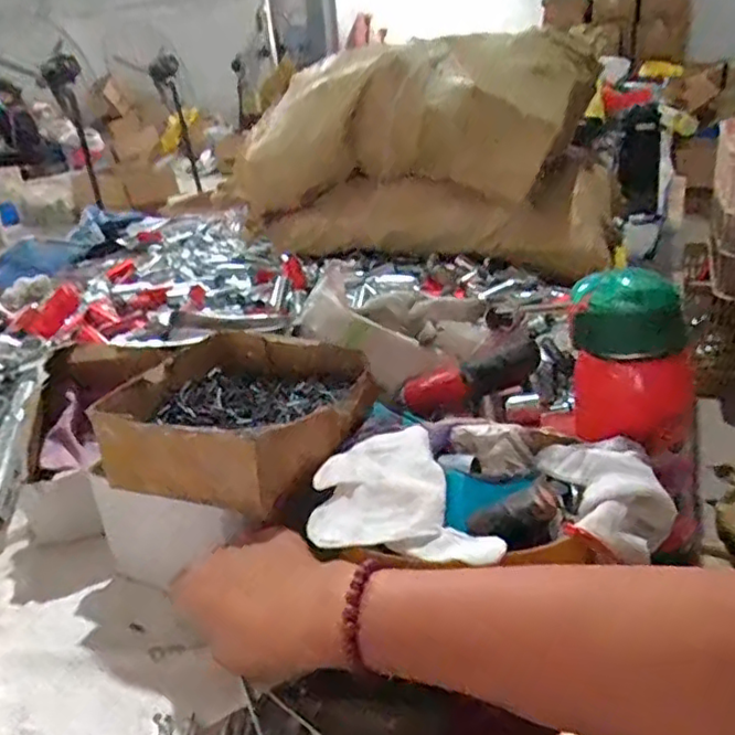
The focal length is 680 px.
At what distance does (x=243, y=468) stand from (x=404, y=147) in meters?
0.794

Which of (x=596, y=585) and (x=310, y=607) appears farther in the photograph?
(x=310, y=607)

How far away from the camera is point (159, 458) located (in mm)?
466

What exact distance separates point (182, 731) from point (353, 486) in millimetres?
180

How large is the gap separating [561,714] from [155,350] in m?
0.475

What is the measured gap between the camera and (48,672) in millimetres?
467

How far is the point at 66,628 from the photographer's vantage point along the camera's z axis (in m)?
0.508

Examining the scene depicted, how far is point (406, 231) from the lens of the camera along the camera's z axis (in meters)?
1.236

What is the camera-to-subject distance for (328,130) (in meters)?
1.153

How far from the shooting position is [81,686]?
453mm

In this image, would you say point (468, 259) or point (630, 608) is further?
point (468, 259)

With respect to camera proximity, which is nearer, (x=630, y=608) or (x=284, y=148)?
(x=630, y=608)

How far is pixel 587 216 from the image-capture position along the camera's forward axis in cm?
104.4

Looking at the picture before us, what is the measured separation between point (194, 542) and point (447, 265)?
72.0cm

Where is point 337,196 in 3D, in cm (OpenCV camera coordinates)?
(-5.5, -30.6, 122.8)

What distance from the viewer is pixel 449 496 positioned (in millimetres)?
433

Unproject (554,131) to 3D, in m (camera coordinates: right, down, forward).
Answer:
(0.270, -0.340, 0.985)

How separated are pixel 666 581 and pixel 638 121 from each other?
4.399 feet

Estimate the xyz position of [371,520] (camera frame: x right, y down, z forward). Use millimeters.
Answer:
(2, 95, 424)

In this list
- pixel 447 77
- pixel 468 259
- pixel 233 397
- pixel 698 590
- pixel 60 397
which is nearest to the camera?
pixel 698 590

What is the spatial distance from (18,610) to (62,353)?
0.245 metres

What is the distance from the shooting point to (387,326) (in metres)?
0.694

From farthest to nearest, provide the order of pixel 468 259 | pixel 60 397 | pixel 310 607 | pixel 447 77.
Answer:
pixel 468 259 > pixel 447 77 > pixel 60 397 > pixel 310 607
